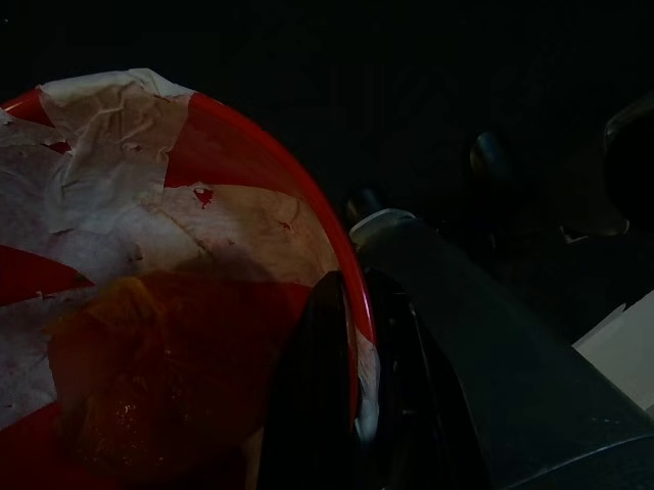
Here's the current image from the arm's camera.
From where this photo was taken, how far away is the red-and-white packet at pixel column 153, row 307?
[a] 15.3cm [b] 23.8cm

[a] 15.3cm

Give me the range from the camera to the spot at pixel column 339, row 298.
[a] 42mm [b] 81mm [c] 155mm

[b] 81mm

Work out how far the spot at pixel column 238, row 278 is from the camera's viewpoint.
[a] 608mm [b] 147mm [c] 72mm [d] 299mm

[b] 147mm

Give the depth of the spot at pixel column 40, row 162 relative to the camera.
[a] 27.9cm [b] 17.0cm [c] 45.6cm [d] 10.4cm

[d] 10.4cm

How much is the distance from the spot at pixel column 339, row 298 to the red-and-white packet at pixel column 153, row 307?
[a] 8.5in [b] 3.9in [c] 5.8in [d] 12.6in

[b] 3.9in

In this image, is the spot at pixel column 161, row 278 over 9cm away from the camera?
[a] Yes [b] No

[a] Yes

